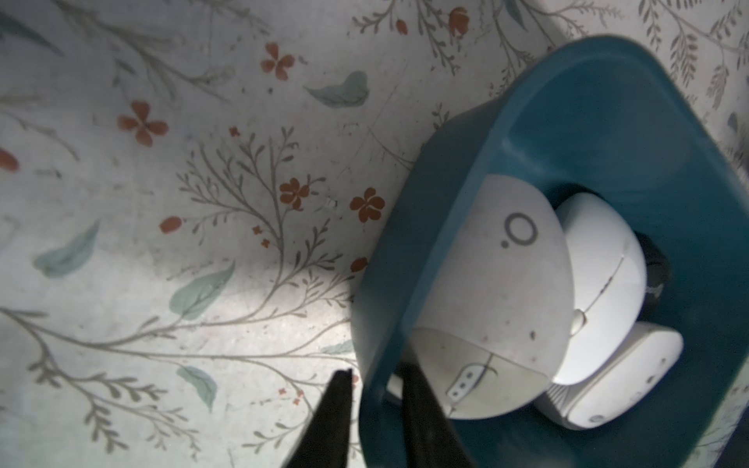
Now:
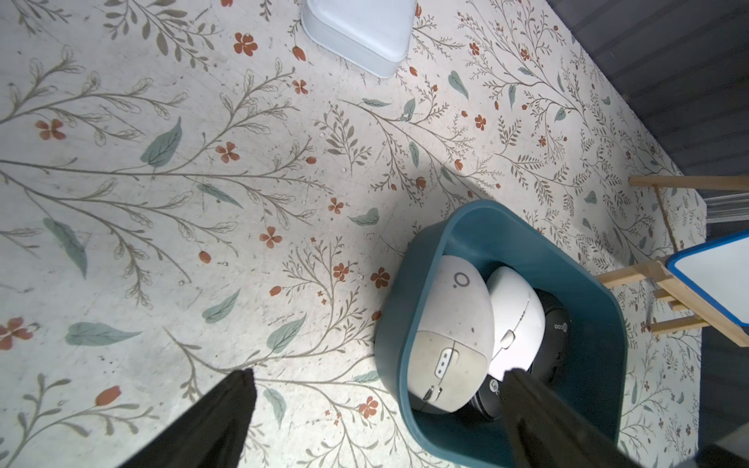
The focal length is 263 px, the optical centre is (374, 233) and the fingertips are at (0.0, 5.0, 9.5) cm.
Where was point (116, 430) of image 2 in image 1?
out of view
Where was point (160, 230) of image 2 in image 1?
out of view
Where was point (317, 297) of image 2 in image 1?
[253, 236]
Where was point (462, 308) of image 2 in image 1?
[516, 292]
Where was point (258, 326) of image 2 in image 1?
[148, 281]
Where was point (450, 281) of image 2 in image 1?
[495, 233]
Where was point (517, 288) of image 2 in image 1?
[605, 235]
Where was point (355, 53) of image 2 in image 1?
out of view
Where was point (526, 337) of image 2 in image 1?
[606, 321]
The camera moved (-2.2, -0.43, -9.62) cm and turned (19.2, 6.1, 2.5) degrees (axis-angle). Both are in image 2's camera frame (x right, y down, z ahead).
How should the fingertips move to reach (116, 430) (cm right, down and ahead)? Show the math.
In image 1: out of view, so can't triangulate
Estimated depth ≈ 14.7 cm
Right of the camera ≈ -14.5 cm
Down from the camera ≈ 10.4 cm
From the fingertips = (right, down, depth) - fingertips = (-14.5, 10.4, 14.7) - (0.0, 5.0, 9.5) = (-14.5, 5.4, 5.2) cm
Between the fingers? no
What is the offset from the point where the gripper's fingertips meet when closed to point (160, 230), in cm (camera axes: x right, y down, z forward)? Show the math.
In image 1: out of view, so can't triangulate
Estimated depth ≈ 16.4 cm
Right of the camera = (x - centre x) * depth / focal length = (160 - 374) * 16.4 / 263 = -13.3 cm
Down from the camera = (y - centre y) * depth / focal length = (230 - 233) * 16.4 / 263 = -0.2 cm
From the fingertips = (right, down, depth) - fingertips = (-13.3, -0.2, 16.4) - (0.0, 5.0, 9.5) = (-13.3, -5.2, 6.9) cm
Between the fingers? no
